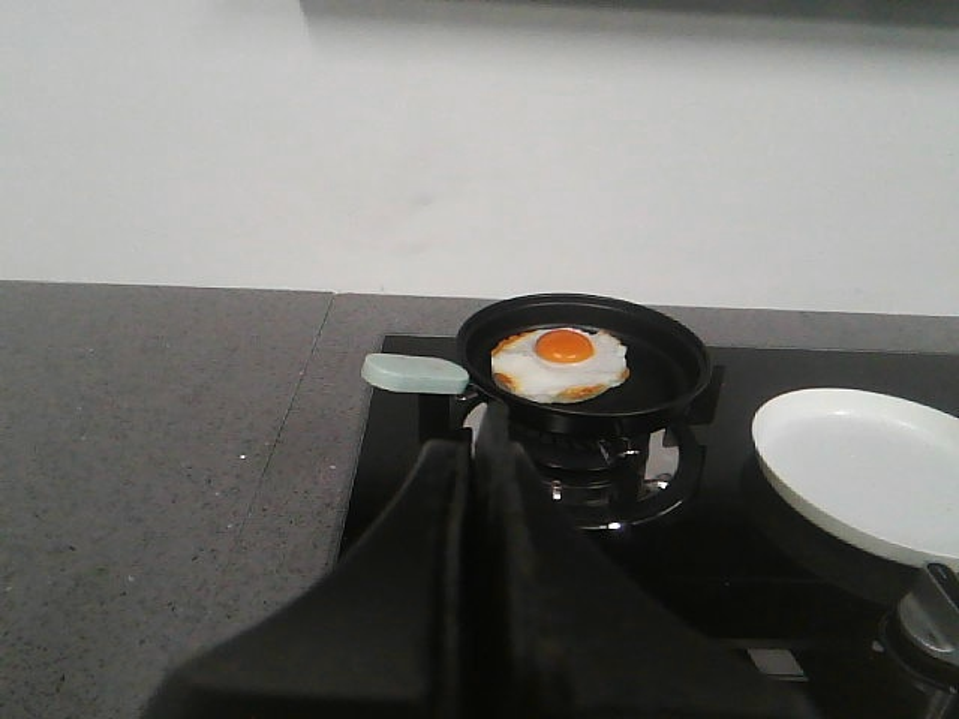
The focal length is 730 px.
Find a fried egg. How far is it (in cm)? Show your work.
Pixel: (561, 366)
Edges: (492, 365), (627, 365)
Apparent size = 627 − 492 = 135 px
True size ≈ 9.1 cm
Depth = focal length × true size ÷ apparent size = 730 × 9.1 ÷ 135 = 49.2 cm
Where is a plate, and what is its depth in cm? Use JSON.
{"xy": [863, 463], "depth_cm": 52.7}
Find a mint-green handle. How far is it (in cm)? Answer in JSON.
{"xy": [397, 373], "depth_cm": 39.1}
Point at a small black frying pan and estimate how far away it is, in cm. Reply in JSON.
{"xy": [667, 358], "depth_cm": 51.2}
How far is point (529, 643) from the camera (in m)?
0.067
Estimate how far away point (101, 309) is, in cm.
71.0
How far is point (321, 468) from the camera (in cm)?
50.4
